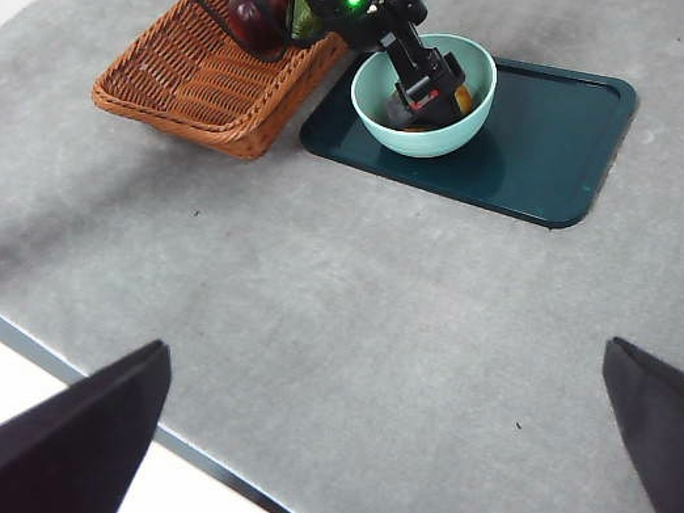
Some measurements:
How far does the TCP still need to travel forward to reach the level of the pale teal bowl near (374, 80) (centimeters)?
40.9
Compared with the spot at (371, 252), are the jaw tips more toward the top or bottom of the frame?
bottom
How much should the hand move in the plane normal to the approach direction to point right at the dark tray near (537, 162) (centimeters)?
right: 12.2 and down: 6.0
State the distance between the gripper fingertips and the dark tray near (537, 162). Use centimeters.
38.2
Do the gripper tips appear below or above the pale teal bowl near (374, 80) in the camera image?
below
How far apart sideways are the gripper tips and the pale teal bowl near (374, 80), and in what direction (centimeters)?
left: 1.1
